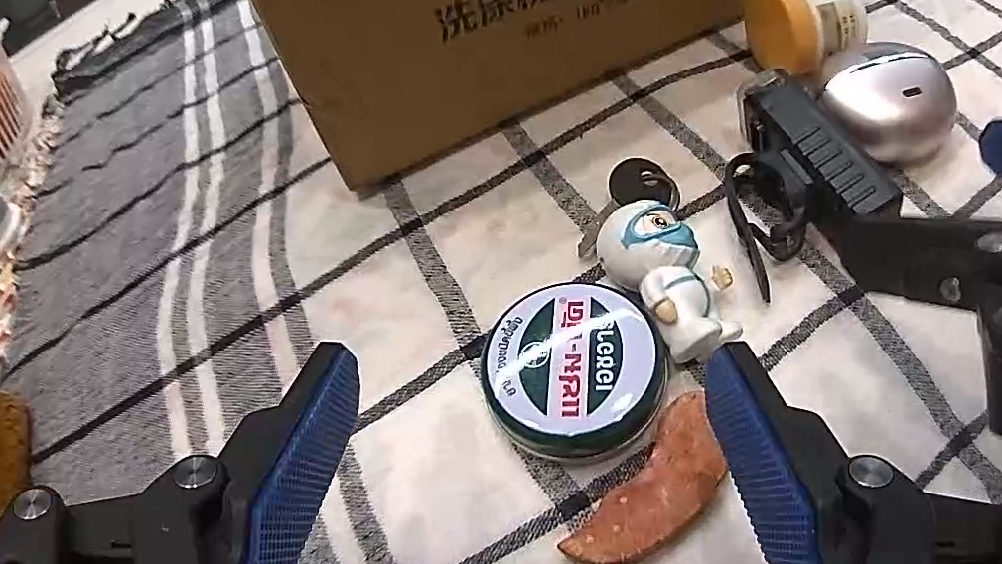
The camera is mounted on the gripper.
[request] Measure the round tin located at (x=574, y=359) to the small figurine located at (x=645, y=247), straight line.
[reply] 3.7 centimetres
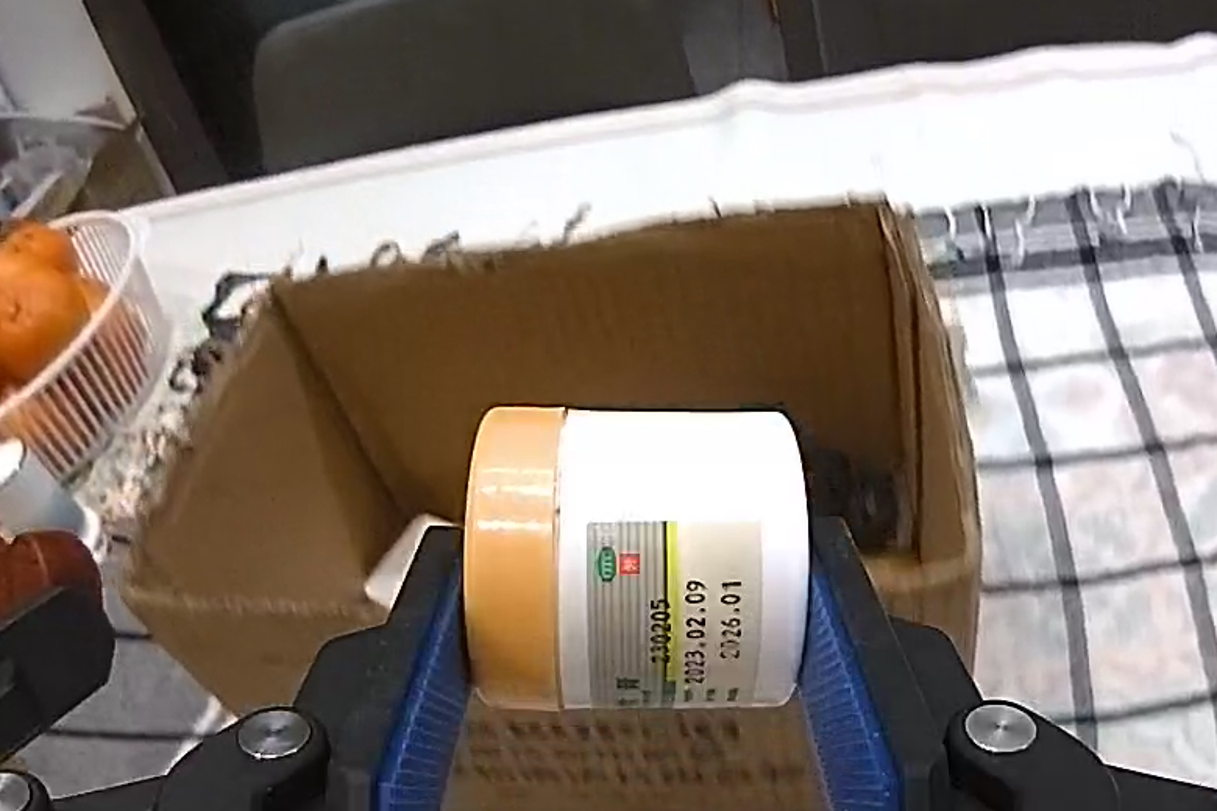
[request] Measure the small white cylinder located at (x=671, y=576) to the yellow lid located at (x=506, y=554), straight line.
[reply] 1.8 centimetres
